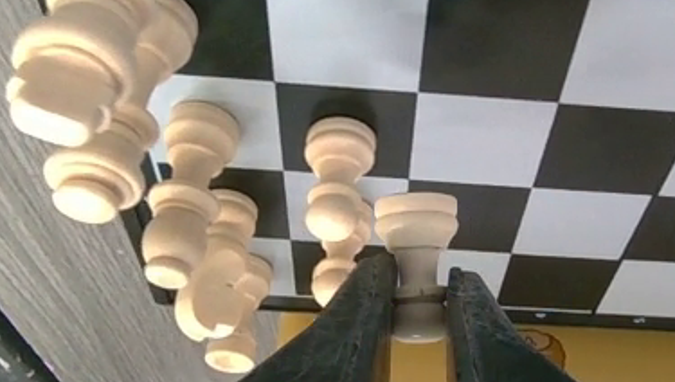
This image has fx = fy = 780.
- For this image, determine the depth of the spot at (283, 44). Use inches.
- About 6.5 in.
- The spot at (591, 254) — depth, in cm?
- That's 21.9 cm.
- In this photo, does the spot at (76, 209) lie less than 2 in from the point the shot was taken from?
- no
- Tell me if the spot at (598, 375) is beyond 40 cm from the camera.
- no
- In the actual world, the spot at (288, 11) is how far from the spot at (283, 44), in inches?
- 0.4 in or so.
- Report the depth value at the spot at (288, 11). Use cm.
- It's 15.9 cm away.
